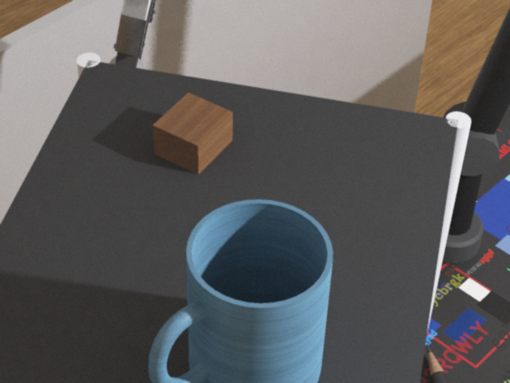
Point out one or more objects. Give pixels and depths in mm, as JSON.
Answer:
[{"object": "mug", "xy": [252, 271], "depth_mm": 696}]

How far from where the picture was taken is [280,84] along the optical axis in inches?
72.48

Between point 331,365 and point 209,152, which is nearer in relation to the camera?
point 331,365

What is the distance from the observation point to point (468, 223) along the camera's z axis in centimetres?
131.2

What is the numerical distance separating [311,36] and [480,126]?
67.9 centimetres

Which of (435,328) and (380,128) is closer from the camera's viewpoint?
(380,128)

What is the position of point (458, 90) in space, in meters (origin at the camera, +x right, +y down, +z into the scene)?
(0.547, -0.271, 3.066)

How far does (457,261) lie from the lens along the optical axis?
1.326 m

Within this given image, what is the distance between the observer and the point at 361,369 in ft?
2.281

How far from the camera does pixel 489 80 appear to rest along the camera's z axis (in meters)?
1.166

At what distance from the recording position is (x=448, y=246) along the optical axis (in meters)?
1.310

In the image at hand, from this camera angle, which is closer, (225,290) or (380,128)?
(225,290)

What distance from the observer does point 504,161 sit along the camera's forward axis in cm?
146.1

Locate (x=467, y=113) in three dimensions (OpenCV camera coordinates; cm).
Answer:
(22.4, -8.2, 120.5)

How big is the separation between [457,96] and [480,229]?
1769 mm

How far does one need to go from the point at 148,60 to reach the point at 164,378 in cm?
97.4

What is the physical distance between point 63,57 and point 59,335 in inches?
30.28

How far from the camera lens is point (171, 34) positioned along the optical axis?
156.4 centimetres
